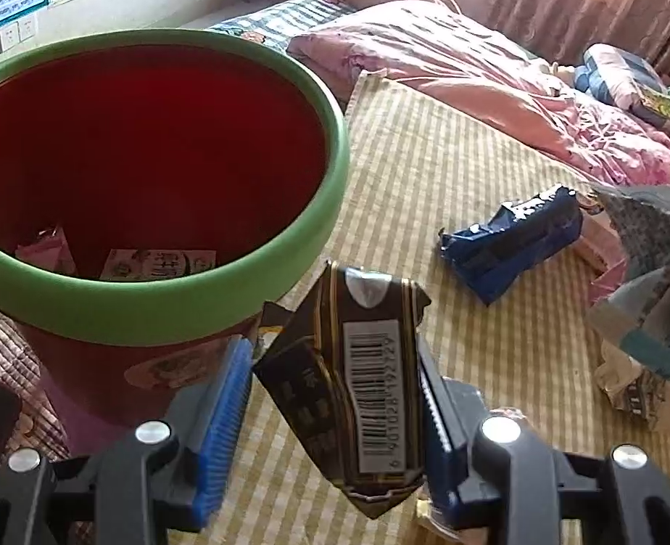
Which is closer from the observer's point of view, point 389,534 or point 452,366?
point 389,534

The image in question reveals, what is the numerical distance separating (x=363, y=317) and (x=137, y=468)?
57 mm

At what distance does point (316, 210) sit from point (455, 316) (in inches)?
4.32

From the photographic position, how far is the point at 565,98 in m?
1.191

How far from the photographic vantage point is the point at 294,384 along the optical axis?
0.102 m

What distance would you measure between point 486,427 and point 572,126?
133.4 cm

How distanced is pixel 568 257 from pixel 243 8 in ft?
8.518

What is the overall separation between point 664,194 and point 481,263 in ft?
0.442

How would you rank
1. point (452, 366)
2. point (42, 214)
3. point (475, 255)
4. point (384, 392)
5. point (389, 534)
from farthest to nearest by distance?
point (42, 214) > point (475, 255) > point (452, 366) > point (389, 534) > point (384, 392)

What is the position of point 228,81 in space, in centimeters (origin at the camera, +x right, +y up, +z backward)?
(-7.7, 13.5, -29.1)

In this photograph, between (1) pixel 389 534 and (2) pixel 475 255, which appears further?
(2) pixel 475 255

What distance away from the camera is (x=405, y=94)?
1.318 ft

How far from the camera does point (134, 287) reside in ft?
0.491

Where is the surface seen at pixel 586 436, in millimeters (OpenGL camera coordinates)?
(151, -102, -225)

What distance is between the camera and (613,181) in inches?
42.31

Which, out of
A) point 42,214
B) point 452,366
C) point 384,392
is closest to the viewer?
point 384,392

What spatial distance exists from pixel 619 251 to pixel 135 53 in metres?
0.395

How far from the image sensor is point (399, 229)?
0.934 feet

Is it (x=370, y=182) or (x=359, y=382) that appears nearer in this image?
(x=359, y=382)

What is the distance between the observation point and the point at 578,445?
0.724 ft

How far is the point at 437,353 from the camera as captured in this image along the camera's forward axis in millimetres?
234

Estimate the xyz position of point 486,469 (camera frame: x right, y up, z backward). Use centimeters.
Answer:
(2.7, -3.6, -7.3)

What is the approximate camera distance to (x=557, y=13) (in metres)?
2.106
